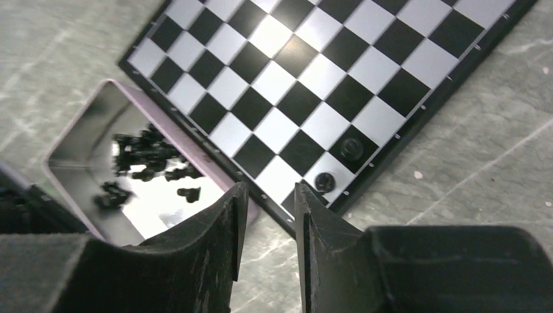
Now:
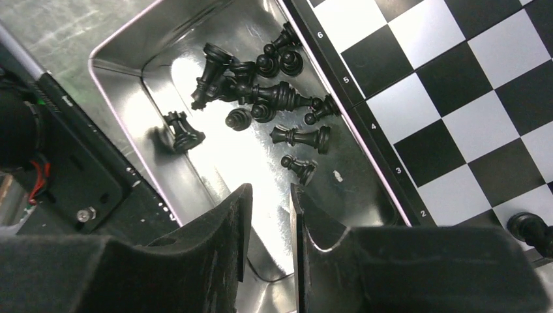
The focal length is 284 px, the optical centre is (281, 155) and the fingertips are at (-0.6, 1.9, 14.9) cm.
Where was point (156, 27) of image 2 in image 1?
[87, 131]
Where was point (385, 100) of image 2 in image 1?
[218, 133]
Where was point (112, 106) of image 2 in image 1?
[64, 188]
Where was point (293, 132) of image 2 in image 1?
[177, 170]
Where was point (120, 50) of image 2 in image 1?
[67, 152]
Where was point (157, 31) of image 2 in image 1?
[88, 134]
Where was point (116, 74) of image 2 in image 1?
[67, 168]
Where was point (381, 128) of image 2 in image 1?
[222, 150]
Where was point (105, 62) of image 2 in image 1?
[58, 162]
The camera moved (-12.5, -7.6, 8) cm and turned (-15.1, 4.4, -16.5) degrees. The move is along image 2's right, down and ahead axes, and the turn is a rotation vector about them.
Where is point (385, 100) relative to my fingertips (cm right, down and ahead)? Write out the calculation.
In image 1: (218, 133)
Lens distortion: small
With the camera's turn undone = (218, 133) rotated by (15.1, -4.4, 16.5) degrees = (211, 32)
Disparity in x = 211 - 385 = -174 px
Pixels from centre = 211 - 281 = -70 px
Depth = (focal length * move right - pixels from centre * move ahead) / disparity = (284 * (-12.5) - (-70) * 8) / (-174) = (-3550 - (-560)) / (-174) = -2990 / (-174) = 17.2 cm
Right of the camera = (x - centre x) * depth / focal length = (385 - 281) * 17.2 / 284 = 6.3 cm
Down from the camera = (y - centre y) * depth / focal length = (100 - 155) * 17.2 / 284 = -3.3 cm
Offset = (right, down, depth) - fingertips = (6.3, -3.3, 17.2) - (-0.6, 1.9, 14.9) = (6.9, -5.2, 2.3) cm
Between the fingers? no
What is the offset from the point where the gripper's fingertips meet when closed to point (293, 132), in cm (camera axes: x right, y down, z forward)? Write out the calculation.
In image 1: (177, 170)
Lens distortion: small
With the camera's turn undone = (177, 170) rotated by (15.1, -4.4, 16.5) degrees = (159, 58)
Disparity in x = 159 - 293 = -134 px
Pixels from centre = 159 - 281 = -122 px
Depth = (focal length * move right - pixels from centre * move ahead) / disparity = (284 * (-12.5) - (-122) * 8) / (-134) = (-3550 - (-976)) / (-134) = -2574 / (-134) = 19.2 cm
Right of the camera = (x - centre x) * depth / focal length = (293 - 281) * 19.2 / 284 = 0.8 cm
Down from the camera = (y - centre y) * depth / focal length = (132 - 155) * 19.2 / 284 = -1.6 cm
Offset = (right, down, depth) - fingertips = (0.8, -1.6, 19.2) - (-0.6, 1.9, 14.9) = (1.4, -3.5, 4.3) cm
Between the fingers? no
